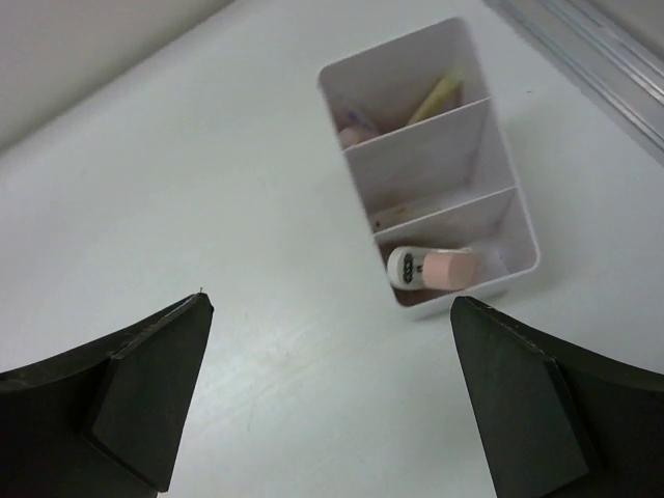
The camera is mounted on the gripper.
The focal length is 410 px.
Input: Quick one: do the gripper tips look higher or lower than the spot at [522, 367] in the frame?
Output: higher
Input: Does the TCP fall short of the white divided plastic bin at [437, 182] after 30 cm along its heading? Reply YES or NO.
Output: NO
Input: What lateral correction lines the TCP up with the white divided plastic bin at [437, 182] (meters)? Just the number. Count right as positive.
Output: 0.081
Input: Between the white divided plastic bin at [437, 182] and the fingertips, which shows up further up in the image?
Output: the white divided plastic bin at [437, 182]
